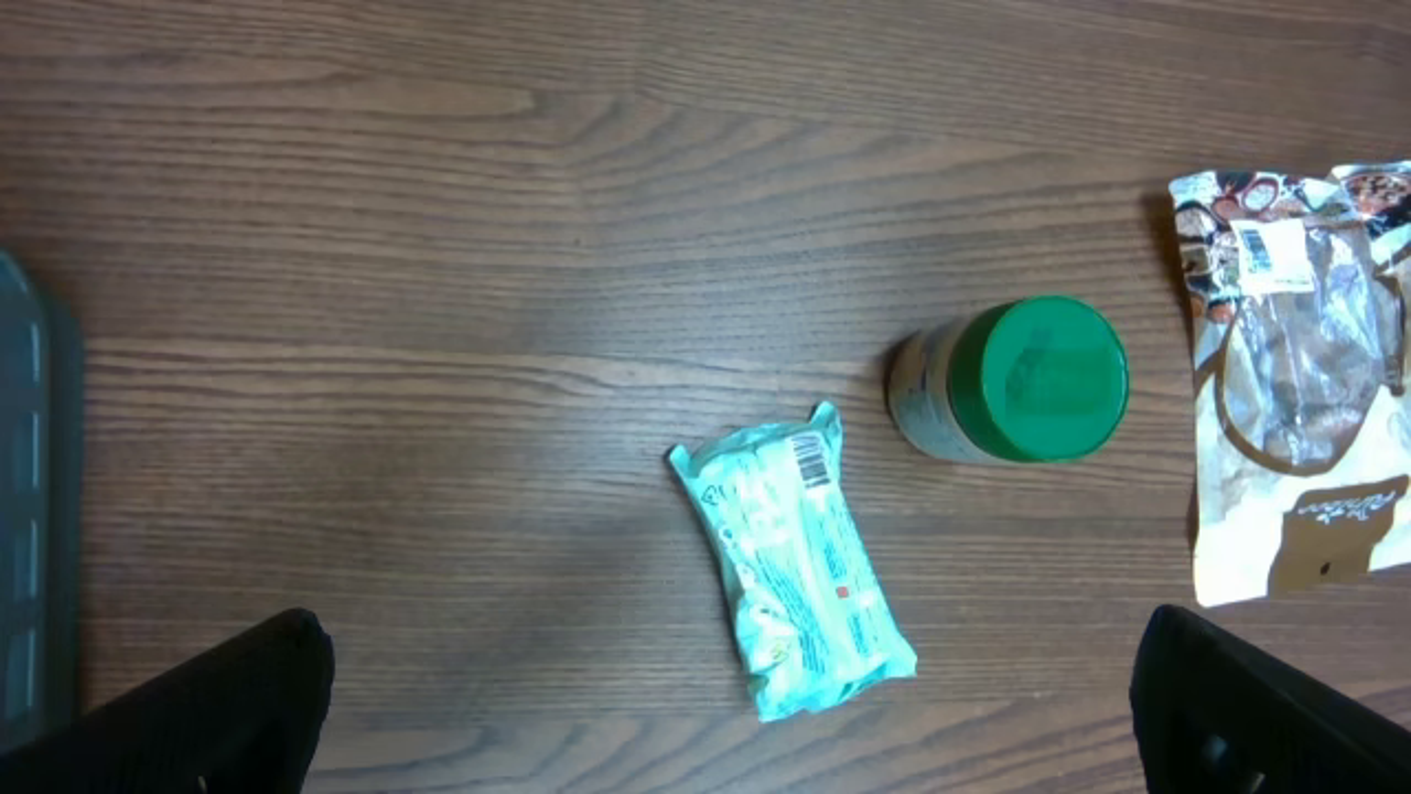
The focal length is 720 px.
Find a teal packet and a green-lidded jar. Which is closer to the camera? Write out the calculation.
Teal packet: at (821, 640), depth: about 30.9 cm
Green-lidded jar: at (1006, 384), depth: about 26.8 cm
Comparison: 26.8 < 30.9
Closer: green-lidded jar
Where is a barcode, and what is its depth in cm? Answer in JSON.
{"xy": [805, 442], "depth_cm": 32.0}
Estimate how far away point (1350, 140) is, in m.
0.418
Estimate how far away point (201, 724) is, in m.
0.069
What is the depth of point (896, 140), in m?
0.362
